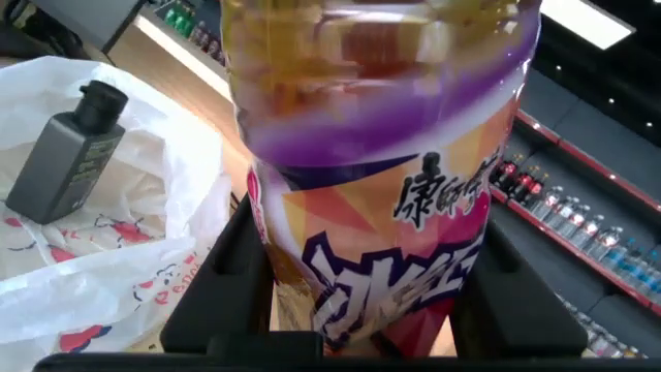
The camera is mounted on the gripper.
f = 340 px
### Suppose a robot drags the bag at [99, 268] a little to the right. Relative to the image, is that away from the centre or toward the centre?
Toward the centre.

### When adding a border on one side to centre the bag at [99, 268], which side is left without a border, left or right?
Right.

